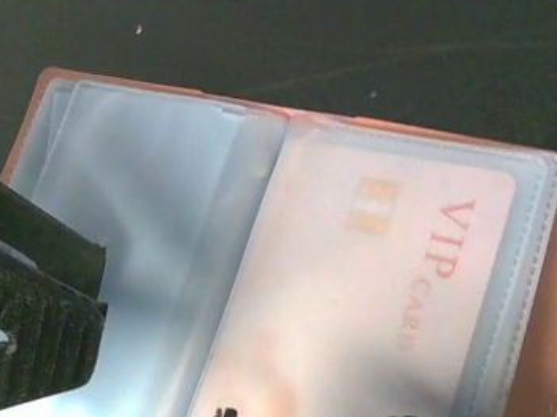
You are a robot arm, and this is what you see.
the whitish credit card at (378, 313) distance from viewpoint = 12.0 cm
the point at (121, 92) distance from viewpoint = 16.8 cm
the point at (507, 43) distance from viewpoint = 13.8 cm
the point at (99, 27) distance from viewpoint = 19.3 cm
